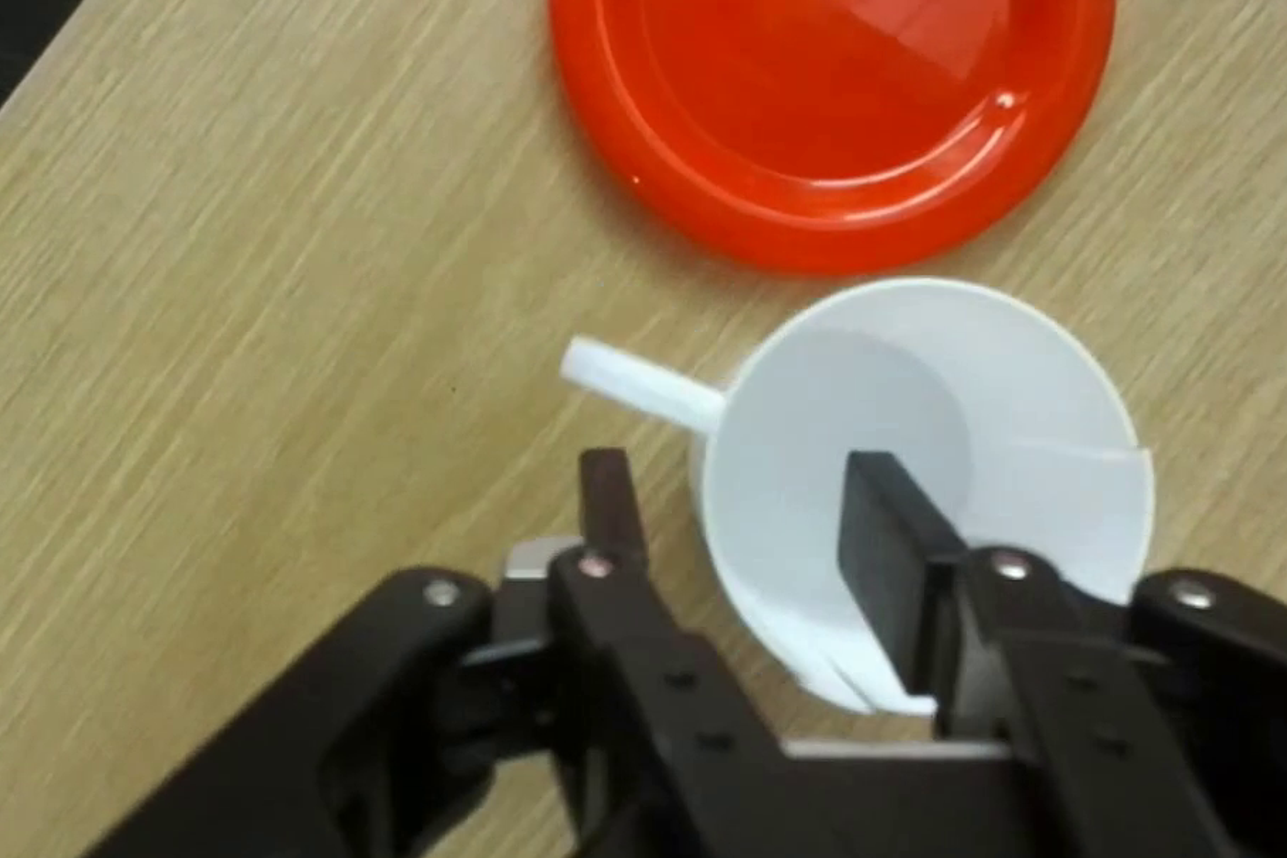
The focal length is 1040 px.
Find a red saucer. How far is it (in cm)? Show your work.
Position in the image: (832, 36)
Edges: (561, 75), (1100, 75)
Apparent span = 1100 - 561 = 539 px
Real span ≈ 12.8 cm
Distance from the camera = focal length * real span / apparent span = 1040 * 12.8 / 539 = 24.7 cm
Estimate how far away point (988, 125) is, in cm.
25.0
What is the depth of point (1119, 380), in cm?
25.5
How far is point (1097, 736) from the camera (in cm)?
8.9
